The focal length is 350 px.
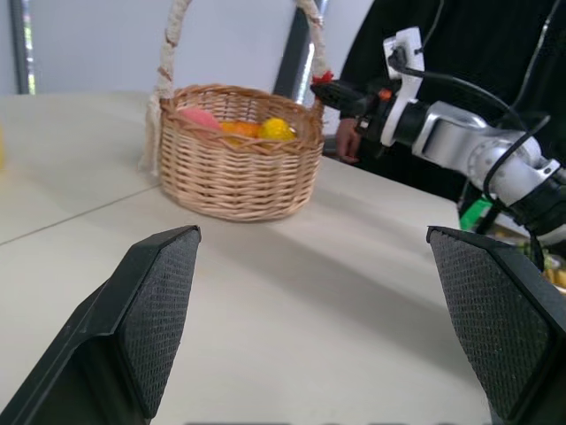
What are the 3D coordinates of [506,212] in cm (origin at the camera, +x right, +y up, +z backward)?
(22.7, 0.1, -35.2)

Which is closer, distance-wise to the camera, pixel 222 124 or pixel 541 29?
pixel 222 124

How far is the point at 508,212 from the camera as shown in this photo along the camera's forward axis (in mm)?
350

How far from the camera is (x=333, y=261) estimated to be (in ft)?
1.222

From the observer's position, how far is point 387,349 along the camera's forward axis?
27.6 centimetres

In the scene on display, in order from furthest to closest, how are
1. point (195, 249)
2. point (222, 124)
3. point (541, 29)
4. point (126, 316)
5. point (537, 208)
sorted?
point (541, 29) > point (222, 124) > point (537, 208) > point (195, 249) > point (126, 316)

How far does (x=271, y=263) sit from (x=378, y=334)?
0.117 metres

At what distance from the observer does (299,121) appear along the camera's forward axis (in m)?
0.480

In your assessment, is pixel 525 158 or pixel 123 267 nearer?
pixel 123 267

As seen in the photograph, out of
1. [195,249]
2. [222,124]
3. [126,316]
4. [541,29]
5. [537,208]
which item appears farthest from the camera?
[541,29]

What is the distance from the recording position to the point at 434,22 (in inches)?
28.09

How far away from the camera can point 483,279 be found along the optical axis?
0.076 meters

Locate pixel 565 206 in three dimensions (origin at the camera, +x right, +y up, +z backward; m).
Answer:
(0.258, 0.007, -0.314)

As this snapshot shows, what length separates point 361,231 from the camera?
17.88 inches

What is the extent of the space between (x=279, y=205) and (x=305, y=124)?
127 millimetres

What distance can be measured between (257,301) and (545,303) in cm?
24.5

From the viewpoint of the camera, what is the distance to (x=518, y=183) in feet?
1.084

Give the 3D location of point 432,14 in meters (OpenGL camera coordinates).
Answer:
(0.309, 0.416, -0.715)

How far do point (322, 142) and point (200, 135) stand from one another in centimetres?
14.4

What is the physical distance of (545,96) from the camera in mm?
681

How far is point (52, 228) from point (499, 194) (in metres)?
0.429

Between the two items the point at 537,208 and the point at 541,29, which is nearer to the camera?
the point at 537,208

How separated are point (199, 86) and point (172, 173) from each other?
0.164 metres
